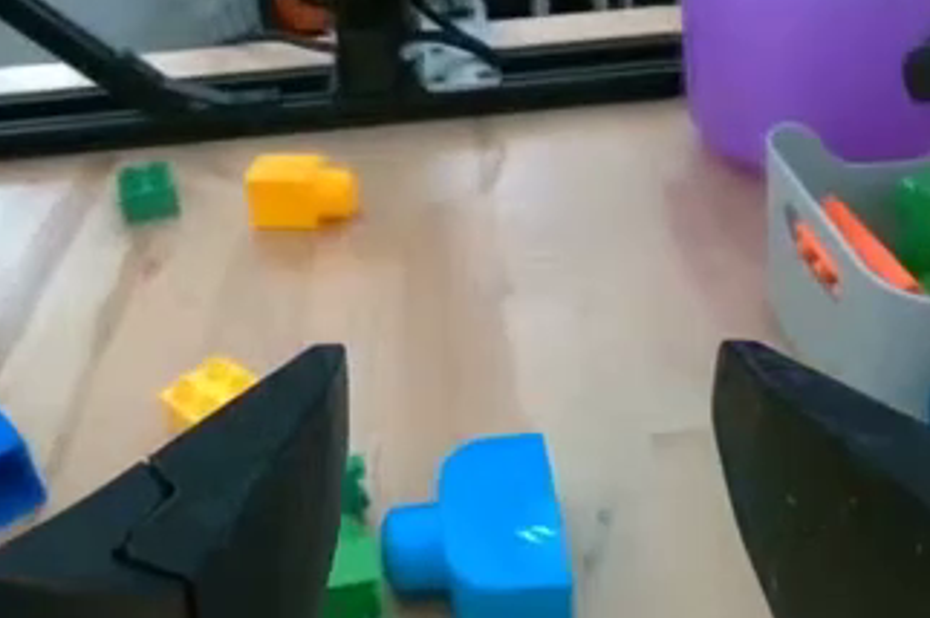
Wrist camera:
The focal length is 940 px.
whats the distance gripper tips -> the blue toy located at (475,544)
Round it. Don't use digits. twenty centimetres
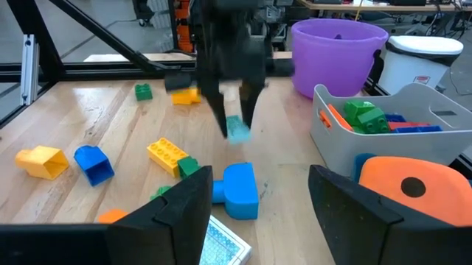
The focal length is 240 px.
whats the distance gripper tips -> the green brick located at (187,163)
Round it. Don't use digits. twenty-one centimetres
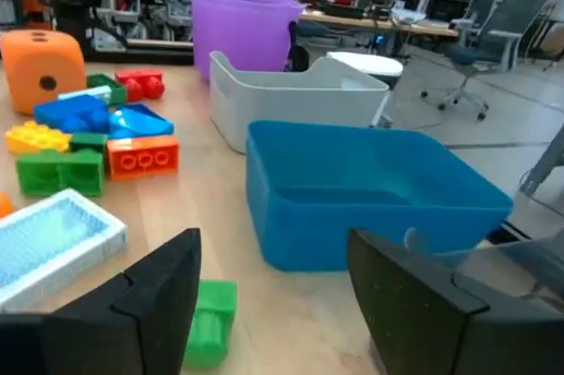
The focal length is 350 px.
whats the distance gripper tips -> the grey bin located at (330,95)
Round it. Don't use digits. thirty centimetres
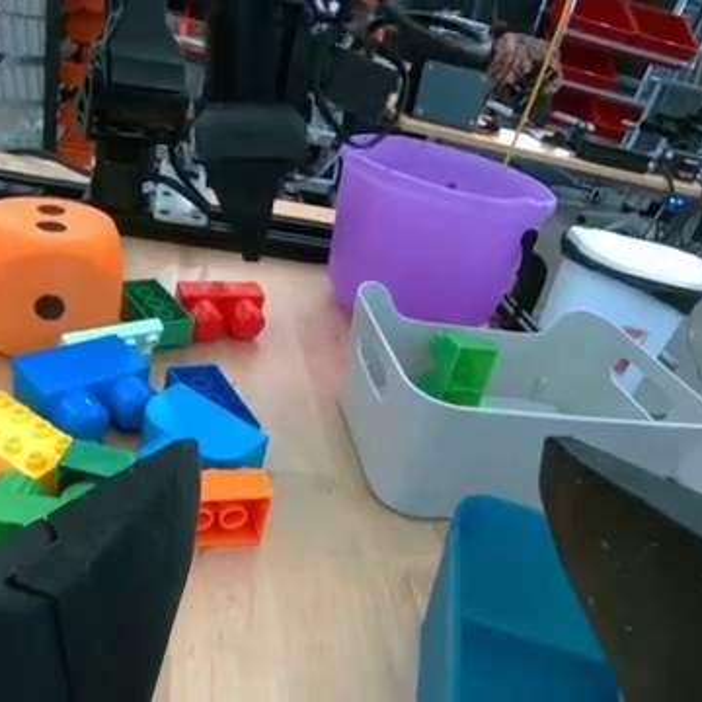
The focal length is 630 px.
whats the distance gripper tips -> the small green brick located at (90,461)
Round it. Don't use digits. twenty-one centimetres
